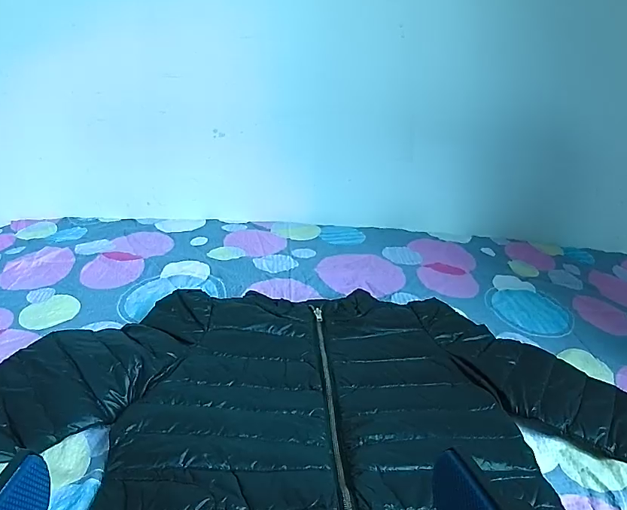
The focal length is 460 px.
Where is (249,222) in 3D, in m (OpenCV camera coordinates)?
(-0.134, -0.069, 0.978)

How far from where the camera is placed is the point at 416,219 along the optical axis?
1.004 meters

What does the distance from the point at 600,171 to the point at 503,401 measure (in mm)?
784

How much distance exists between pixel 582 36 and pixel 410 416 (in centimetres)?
95.2

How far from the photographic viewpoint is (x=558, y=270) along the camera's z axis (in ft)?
2.899

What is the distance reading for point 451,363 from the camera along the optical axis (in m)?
0.536

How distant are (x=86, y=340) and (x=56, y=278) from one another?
1.021 ft

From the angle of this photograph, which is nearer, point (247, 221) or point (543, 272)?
point (543, 272)

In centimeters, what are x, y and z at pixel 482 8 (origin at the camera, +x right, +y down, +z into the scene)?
(37.0, -52.8, 84.2)

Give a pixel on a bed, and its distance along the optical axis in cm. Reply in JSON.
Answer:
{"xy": [579, 305], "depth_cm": 75.3}

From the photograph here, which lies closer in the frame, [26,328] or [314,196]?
[26,328]

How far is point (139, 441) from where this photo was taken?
364 millimetres

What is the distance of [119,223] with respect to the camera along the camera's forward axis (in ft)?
3.122

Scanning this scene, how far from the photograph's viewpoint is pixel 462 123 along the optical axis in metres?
0.932

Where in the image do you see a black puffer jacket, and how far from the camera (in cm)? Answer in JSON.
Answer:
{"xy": [280, 501], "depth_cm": 31.4}

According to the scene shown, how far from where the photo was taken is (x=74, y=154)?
92.8 centimetres

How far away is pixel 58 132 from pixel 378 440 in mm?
922

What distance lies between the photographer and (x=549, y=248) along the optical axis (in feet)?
3.234
